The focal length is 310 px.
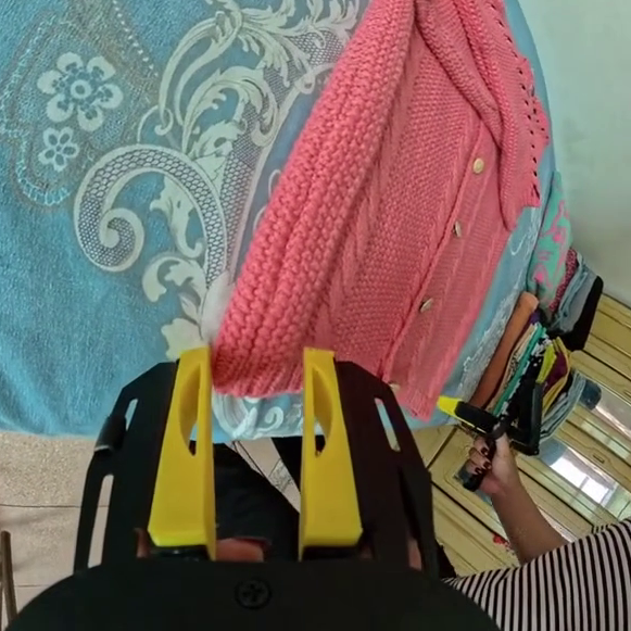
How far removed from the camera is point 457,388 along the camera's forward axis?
65.0 centimetres

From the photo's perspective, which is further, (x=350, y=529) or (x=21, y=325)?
(x=21, y=325)

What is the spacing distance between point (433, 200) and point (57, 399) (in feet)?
1.122

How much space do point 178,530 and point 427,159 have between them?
31.3 centimetres

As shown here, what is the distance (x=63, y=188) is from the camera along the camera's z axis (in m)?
0.095

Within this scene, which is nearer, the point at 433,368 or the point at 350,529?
the point at 350,529

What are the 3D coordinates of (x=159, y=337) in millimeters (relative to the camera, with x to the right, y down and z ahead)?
(-84, 10, 150)

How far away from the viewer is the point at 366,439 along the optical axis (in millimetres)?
84

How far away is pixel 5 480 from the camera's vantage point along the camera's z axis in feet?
1.428

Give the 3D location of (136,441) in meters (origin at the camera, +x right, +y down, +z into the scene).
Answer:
(-0.049, 0.034, 0.069)

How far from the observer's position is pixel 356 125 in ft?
0.555

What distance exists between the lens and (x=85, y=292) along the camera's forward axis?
115 mm

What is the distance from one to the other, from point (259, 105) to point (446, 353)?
430 millimetres

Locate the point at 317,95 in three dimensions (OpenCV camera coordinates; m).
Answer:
(0.008, -0.143, 0.173)

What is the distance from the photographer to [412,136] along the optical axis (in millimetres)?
234

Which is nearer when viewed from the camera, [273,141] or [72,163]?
[72,163]

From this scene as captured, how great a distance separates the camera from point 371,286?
0.254 meters

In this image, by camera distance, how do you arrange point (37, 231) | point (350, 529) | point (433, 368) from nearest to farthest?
point (350, 529)
point (37, 231)
point (433, 368)

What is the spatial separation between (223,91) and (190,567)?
190 millimetres

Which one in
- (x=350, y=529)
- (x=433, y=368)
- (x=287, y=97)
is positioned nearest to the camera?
(x=350, y=529)

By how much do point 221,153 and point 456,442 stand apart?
1.975 meters

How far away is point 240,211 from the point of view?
6.40 inches

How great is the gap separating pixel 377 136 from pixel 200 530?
0.713 ft
